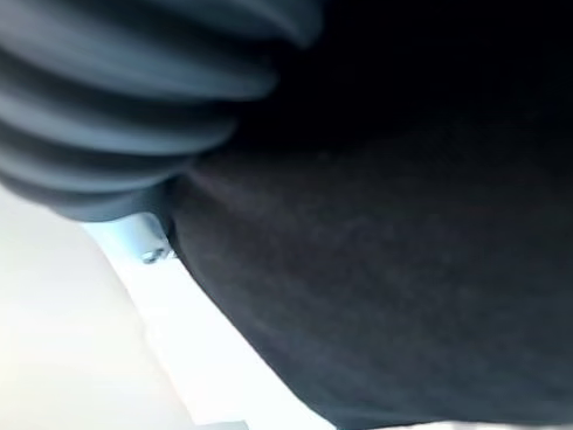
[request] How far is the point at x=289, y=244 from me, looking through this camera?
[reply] It's roughly 91 millimetres from the lens.
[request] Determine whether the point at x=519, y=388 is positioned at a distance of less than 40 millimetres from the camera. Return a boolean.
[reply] False
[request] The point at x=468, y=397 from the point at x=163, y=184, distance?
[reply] About 105 millimetres apart.
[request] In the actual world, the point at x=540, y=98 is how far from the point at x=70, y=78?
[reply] roughly 80 millimetres
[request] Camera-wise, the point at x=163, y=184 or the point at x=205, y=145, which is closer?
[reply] Looks like the point at x=205, y=145.
